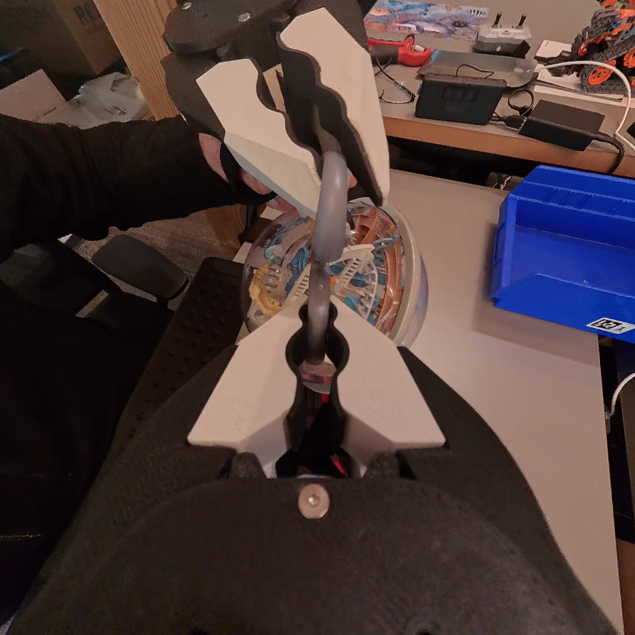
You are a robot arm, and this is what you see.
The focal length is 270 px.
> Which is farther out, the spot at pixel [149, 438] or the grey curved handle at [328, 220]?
grey curved handle at [328, 220]
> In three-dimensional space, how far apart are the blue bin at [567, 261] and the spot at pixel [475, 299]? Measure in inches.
7.0
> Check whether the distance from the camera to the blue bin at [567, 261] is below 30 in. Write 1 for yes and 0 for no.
1
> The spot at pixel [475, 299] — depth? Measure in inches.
16.7
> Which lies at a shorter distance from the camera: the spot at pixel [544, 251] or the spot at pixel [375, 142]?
spot at pixel [375, 142]
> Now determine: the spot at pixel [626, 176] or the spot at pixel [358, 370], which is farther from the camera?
spot at pixel [626, 176]
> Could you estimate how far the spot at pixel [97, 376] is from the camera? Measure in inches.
13.4
